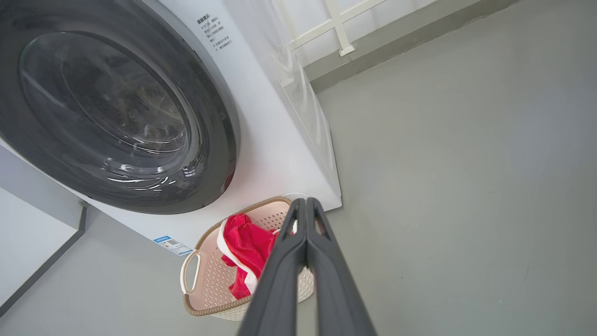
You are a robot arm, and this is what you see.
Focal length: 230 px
Estimate depth: the surface at (x=73, y=131). Give it in millimeters. No need to be exact.
Answer: 488 millimeters
Estimate how far from the lens the surface at (x=158, y=65) is. Give it in millimeters. No need to be exact.
Answer: 330 millimeters
If I'm looking through this camera, how far away is the surface at (x=94, y=55), in millimeters? No need to be exact.
Answer: 370 millimeters
More than 2000 millimeters between the camera and the surface at (x=406, y=23)?
Answer: no
The surface at (x=292, y=138) farther than the surface at (x=199, y=55) by, in millimeters? No need to be exact.
Answer: 134 millimeters
The surface at (x=500, y=77) is how far from the camera, in millimeters? No need to be exact.
Answer: 682 millimeters
